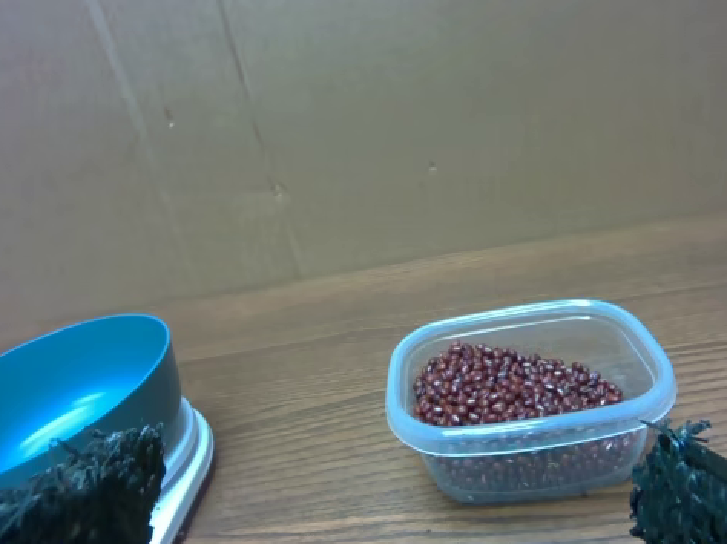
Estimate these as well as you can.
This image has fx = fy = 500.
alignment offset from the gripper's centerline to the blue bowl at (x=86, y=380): 10.1 inches left and 6.6 inches down.
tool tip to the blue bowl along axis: 9.7 inches.
